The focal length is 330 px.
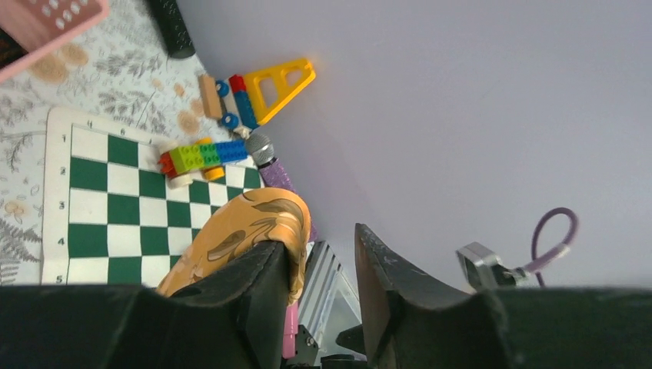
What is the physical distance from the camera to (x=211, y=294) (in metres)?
0.070

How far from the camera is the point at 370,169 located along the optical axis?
0.645 metres

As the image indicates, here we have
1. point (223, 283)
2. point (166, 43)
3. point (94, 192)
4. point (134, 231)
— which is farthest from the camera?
point (166, 43)

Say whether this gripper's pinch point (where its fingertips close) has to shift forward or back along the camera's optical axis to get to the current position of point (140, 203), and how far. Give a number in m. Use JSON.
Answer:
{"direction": "forward", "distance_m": 0.257}

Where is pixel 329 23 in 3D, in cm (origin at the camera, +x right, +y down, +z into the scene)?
(0.3, -26.2, 52.3)

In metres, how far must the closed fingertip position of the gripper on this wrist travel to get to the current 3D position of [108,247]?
0.322

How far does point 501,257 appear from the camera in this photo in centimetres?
66.4

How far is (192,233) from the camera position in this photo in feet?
1.512

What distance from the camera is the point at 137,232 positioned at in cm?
39.3

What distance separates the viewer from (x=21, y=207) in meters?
0.306

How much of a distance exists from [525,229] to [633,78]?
0.950ft

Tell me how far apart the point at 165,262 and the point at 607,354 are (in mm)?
453

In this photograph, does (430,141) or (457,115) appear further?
(430,141)

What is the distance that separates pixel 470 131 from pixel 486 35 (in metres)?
0.148

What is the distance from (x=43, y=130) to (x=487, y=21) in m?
0.568

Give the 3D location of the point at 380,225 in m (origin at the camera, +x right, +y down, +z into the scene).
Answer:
(0.112, 0.079, 0.693)

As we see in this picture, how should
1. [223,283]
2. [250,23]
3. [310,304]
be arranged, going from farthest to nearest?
1. [310,304]
2. [250,23]
3. [223,283]

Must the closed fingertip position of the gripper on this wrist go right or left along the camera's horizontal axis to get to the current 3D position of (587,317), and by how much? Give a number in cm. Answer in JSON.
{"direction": "right", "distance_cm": 2.7}

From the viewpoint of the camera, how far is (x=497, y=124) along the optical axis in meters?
0.537

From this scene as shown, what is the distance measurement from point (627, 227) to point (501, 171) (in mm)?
238

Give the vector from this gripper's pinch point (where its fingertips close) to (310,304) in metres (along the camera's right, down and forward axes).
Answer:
(-0.032, 0.209, 0.499)

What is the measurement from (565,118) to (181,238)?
594 mm

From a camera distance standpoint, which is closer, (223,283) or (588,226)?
(223,283)

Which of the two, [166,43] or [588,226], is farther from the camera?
[588,226]

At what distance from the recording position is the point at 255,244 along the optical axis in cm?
11.4

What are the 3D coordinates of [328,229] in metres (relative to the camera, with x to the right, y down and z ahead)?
(0.002, 0.094, 0.752)

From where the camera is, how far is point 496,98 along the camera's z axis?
1.698 feet
